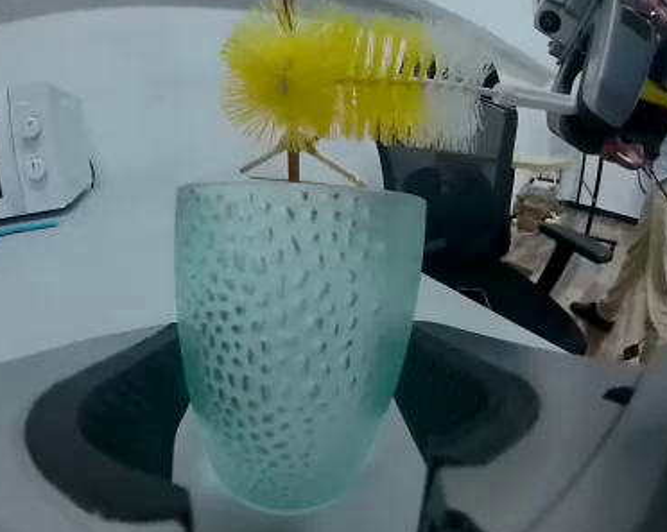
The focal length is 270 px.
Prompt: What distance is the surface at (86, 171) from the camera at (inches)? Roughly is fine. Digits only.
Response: 19

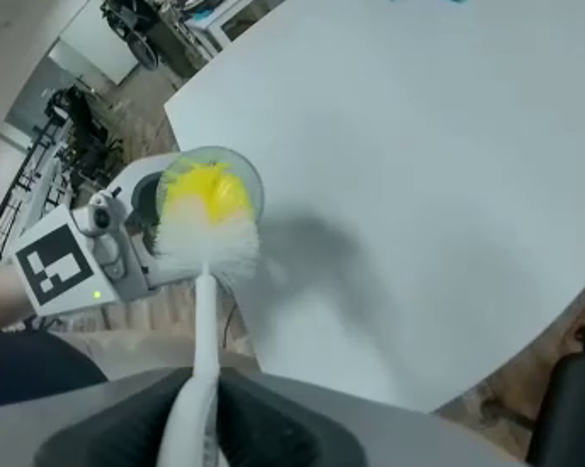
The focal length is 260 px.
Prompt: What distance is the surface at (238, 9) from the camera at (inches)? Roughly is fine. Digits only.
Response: 44

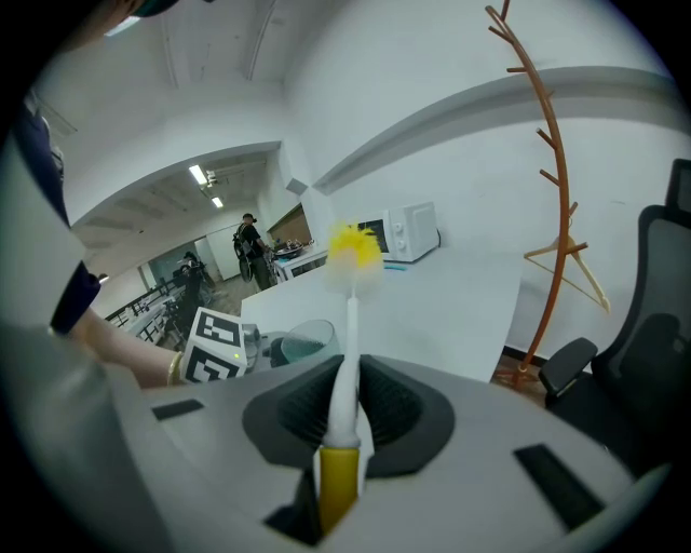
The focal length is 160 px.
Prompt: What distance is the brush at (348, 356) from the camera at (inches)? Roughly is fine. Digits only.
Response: 4

